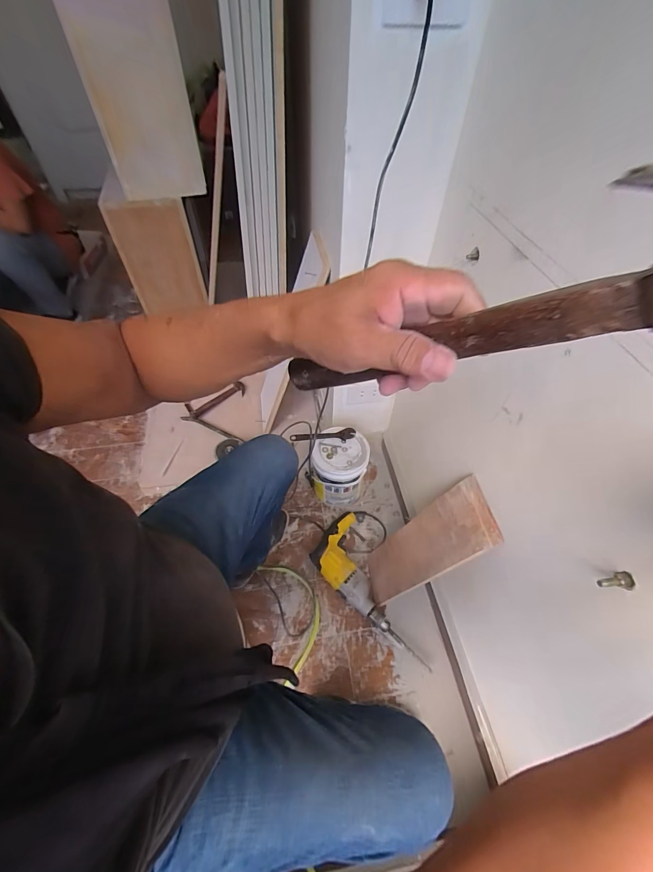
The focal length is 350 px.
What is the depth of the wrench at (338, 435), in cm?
104.1
